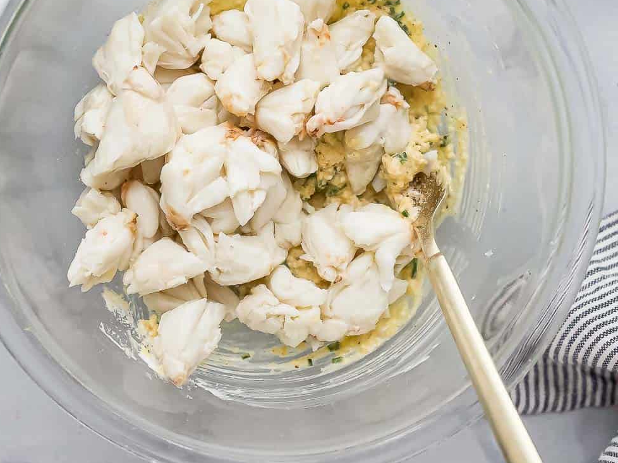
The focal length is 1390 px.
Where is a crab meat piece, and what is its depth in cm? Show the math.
Location: (133, 131)
Edges: (96, 187), (160, 86)
Apparent span = √((160 − 96)² + (187 − 86)²) = 120 px
True span ≈ 4.5 cm
Distance = focal length × true span ÷ apparent span = 1390 × 4.5 ÷ 120 = 52.1 cm
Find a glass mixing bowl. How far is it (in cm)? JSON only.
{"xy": [482, 76], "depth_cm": 55.4}
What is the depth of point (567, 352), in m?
0.585
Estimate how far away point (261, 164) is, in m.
0.530
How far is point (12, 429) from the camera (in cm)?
60.6
